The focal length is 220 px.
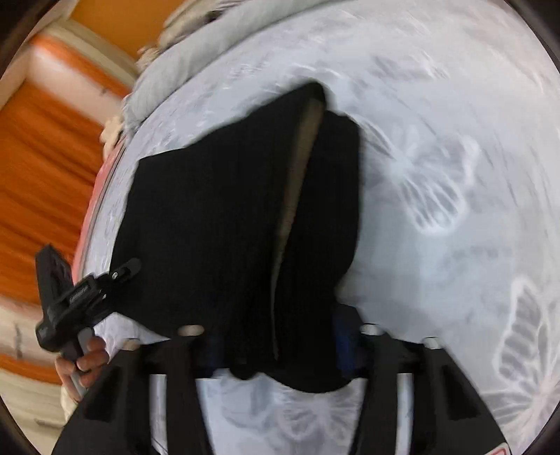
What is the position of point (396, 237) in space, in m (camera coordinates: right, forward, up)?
(0.065, 0.111, -0.001)

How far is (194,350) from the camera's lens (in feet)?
0.241

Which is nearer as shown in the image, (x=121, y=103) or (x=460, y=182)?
(x=460, y=182)

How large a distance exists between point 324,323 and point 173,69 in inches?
40.92

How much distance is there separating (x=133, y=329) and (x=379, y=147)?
0.359 m

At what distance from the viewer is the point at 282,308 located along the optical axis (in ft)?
0.370

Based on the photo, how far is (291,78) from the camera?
22.9cm

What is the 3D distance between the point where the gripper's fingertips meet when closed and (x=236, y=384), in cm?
8.1

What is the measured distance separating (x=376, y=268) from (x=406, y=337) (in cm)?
4.3

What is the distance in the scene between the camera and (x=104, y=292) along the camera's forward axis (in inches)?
6.00

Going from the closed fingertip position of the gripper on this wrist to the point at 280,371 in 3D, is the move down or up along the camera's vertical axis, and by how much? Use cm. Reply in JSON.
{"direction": "down", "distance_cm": 4.0}

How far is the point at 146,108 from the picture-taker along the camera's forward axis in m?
0.789

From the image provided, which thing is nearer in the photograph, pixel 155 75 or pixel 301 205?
pixel 301 205

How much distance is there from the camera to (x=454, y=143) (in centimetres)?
10.2

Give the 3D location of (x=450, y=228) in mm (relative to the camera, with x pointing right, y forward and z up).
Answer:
(95, 94, 4)

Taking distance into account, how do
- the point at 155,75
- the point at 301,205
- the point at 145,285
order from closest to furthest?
the point at 301,205, the point at 145,285, the point at 155,75

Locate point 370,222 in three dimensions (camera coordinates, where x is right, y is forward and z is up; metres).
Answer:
(0.053, 0.122, 0.008)

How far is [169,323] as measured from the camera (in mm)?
162

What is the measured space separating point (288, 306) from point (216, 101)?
382mm

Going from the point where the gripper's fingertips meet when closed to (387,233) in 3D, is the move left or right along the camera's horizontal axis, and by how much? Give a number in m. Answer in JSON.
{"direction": "right", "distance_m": 0.060}

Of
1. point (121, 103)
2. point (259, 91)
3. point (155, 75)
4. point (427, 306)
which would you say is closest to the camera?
point (427, 306)

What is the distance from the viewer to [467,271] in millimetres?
82

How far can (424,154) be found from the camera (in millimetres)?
114

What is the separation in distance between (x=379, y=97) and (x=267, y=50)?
348 millimetres

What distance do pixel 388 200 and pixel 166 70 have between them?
1053 mm

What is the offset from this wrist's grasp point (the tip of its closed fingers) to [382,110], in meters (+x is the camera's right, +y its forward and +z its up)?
(0.081, 0.013, 0.138)

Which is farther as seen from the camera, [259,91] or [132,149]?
[132,149]
